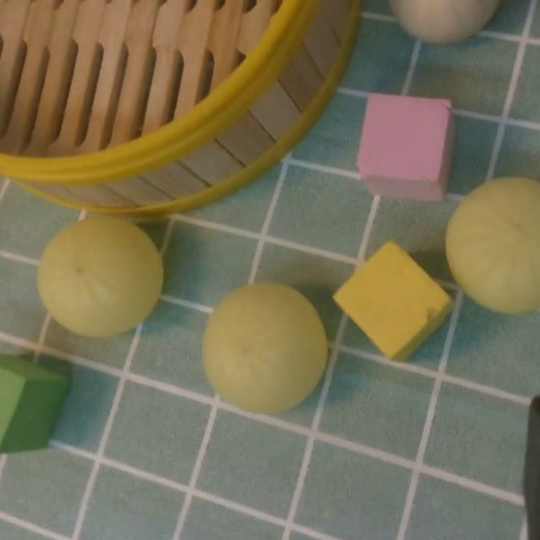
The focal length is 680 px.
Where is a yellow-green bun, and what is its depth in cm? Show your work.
Position in the image: (514, 245)
Endpoints: (514, 177), (514, 313)
Span in the image = 313 - 177 = 136 px
Real span ≈ 5.5 cm
Depth = focal length · real span / span in the image = 680 · 5.5 / 136 = 27.5 cm
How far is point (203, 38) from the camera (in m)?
0.316
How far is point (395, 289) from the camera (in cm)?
27.0
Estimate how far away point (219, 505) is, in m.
0.305
